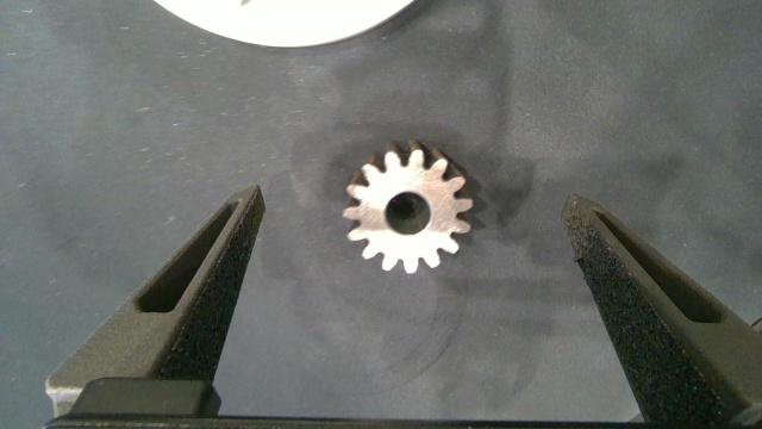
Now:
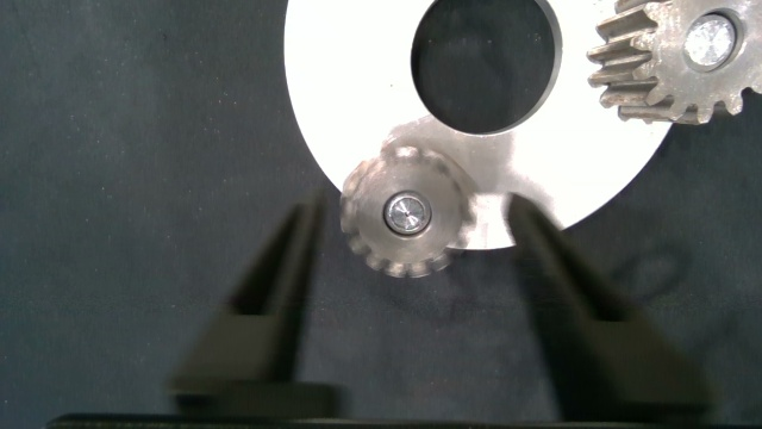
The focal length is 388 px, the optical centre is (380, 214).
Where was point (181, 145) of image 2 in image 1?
out of view
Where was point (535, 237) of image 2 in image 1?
on the gripper
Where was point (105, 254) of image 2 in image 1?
out of view
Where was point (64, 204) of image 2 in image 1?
out of view
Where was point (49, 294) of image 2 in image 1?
out of view
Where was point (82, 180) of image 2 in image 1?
out of view
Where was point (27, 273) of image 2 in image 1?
out of view
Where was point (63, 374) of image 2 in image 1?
out of view
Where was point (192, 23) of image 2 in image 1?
out of view
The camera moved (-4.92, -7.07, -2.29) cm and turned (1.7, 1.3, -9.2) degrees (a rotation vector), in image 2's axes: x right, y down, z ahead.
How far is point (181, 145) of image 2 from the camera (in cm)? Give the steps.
Match in image 1: out of view, so can't triangulate
Estimated depth ≈ 15.1 cm
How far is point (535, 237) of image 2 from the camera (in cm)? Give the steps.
Match in image 1: it moves with the camera, so can't triangulate
Estimated depth ≈ 10.7 cm
